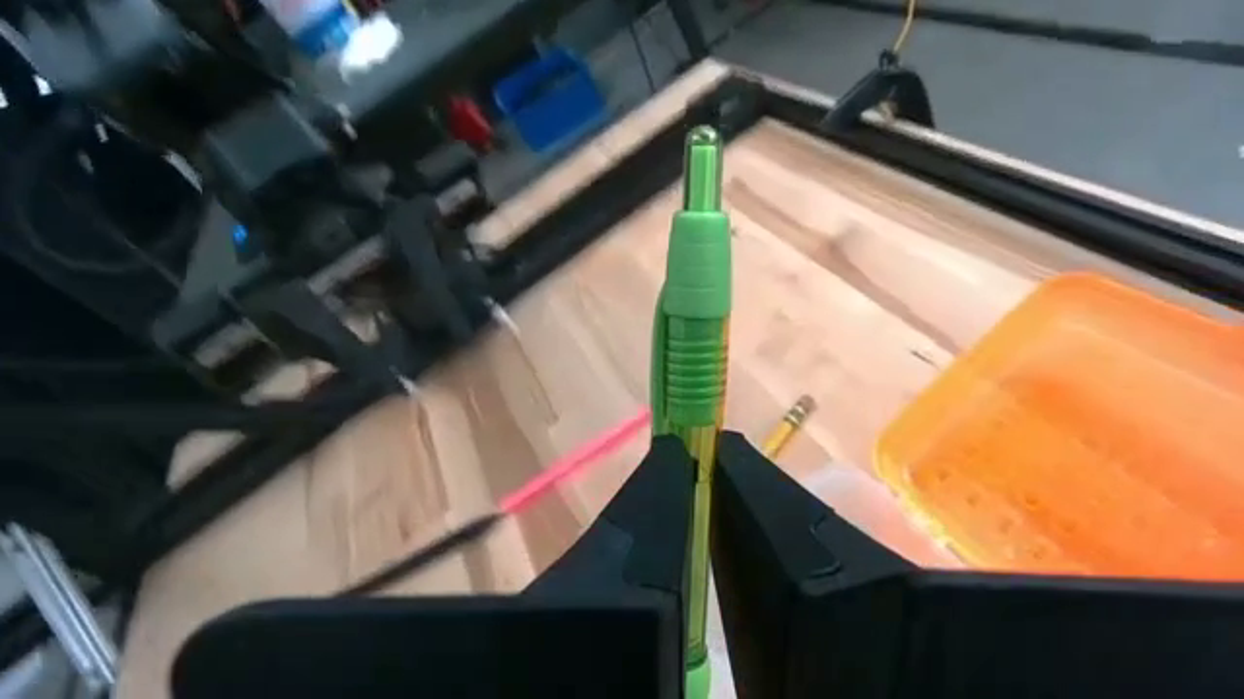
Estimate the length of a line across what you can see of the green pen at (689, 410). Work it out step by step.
Physical size ≈ 1.1 cm
Edges: (652, 409), (722, 412)
Size in the image = √((722 - 652)² + (412 - 409)²) = 70 px
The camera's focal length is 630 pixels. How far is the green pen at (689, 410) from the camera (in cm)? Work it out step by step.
Distance from the camera = focal length × physical size / size in the image = 630 × 1.1 / 70 = 9.9 cm
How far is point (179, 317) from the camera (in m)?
0.294
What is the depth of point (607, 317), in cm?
51.2
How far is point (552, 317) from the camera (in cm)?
54.7
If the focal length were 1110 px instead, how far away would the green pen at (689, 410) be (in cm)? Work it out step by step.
Distance from the camera = focal length × physical size / size in the image = 1110 × 1.1 / 70 = 17.4 cm
